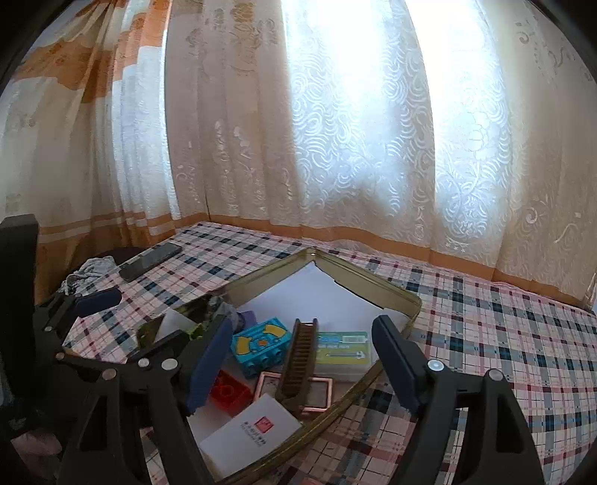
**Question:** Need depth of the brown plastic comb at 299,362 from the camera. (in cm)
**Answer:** About 19.1cm from the camera.

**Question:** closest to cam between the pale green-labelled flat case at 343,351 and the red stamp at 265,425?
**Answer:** The red stamp is nearer the lens.

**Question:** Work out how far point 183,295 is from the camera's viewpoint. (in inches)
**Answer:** I'd estimate 13.5in.

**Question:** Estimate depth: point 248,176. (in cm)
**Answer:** 51.4cm.

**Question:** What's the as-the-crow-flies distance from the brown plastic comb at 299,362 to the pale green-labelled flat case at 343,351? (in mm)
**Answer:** The distance is about 48mm.

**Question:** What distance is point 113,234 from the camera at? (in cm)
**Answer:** Maybe 97.4cm.

